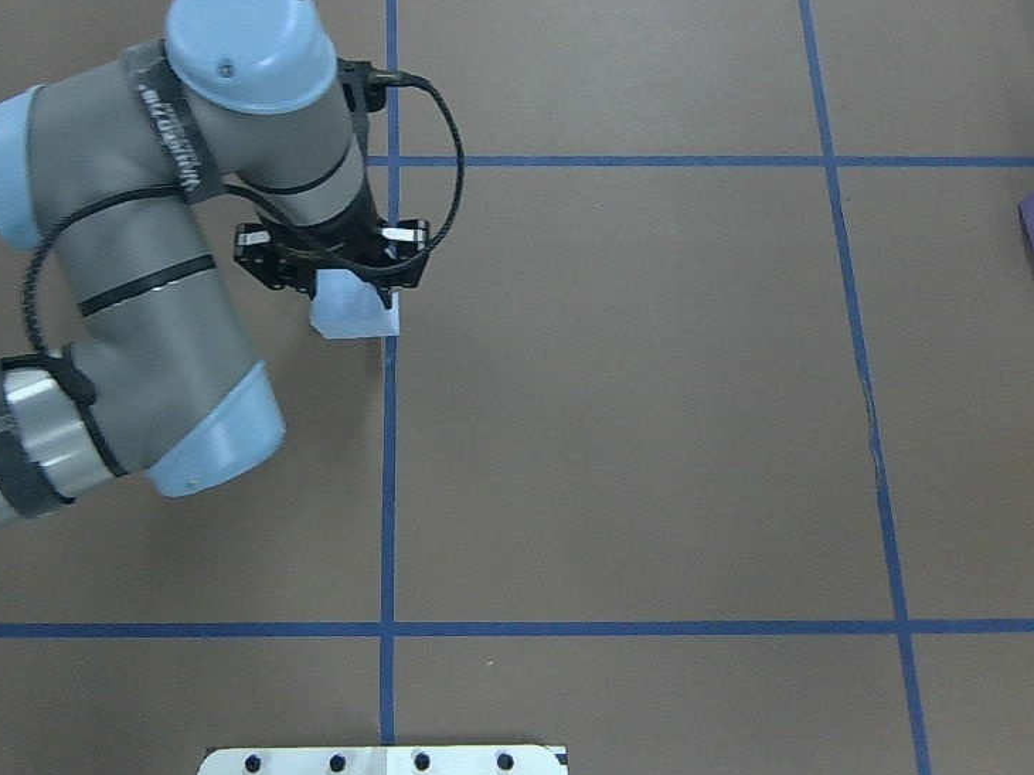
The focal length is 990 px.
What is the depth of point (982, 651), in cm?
76.0
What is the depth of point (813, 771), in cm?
72.7
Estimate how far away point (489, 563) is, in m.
0.778
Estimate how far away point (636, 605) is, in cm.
76.5
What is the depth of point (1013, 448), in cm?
81.5
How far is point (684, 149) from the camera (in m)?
0.905
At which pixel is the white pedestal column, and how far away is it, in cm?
(218, 767), 71.0 cm
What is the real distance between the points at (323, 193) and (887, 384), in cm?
53.2
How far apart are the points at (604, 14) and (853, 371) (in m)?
0.402
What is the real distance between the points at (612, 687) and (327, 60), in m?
0.519
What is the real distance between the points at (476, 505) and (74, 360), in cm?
39.3
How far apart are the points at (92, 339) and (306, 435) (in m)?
0.327
